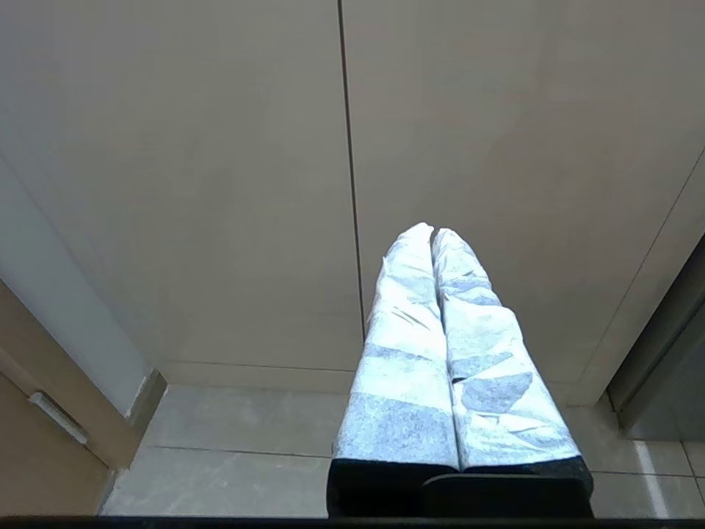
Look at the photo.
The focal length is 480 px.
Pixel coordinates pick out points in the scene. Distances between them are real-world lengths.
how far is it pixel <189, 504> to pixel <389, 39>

about 101.6 cm

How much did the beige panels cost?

I can't tell what the beige panels cost from a photo.

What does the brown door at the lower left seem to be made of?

Wood or wood-effect board

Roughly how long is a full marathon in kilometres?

A full marathon is about 42.2 kilometres long.

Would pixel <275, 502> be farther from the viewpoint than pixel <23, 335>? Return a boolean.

true

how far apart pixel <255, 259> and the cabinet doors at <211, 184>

about 17.2 cm

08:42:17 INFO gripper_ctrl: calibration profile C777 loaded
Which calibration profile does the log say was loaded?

The log says calibration profile C777 was loaded.

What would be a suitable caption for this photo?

A gripper with two pale, wrapped fingers points toward plain beige panels above a tiled floor.

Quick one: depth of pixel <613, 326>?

about 93.9 cm

